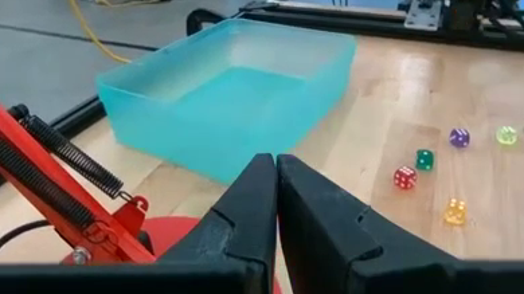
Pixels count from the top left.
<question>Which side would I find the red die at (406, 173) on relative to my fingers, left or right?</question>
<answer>Right.</answer>
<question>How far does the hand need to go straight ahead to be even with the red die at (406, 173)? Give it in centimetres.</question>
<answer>Approx. 22.1 centimetres.</answer>
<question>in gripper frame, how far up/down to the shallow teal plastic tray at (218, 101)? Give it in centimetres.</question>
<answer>Move the gripper 13.2 centimetres down.</answer>
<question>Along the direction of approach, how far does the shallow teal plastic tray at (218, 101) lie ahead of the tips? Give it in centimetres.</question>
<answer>39.0 centimetres more.</answer>
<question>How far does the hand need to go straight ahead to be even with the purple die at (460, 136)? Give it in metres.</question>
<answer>0.278 metres.</answer>
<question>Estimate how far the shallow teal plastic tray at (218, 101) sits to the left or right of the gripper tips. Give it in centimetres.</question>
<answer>My estimate is 3.1 centimetres to the left.</answer>
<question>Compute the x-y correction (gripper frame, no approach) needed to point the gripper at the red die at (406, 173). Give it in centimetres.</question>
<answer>In gripper coordinates, pointing the fingers straight at the red die at (406, 173) calls for a shift of 13.2 centimetres to the right and 13.1 centimetres down.</answer>
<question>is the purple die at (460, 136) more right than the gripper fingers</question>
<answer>yes</answer>
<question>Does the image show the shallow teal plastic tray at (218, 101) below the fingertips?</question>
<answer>No.</answer>
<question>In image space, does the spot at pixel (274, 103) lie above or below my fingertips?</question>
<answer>In the image, the spot at pixel (274, 103) is above the fingertips.</answer>
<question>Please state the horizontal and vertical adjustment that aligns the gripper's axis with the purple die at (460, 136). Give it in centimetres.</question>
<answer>Move the gripper 20.4 centimetres to the right and 12.4 centimetres down.</answer>
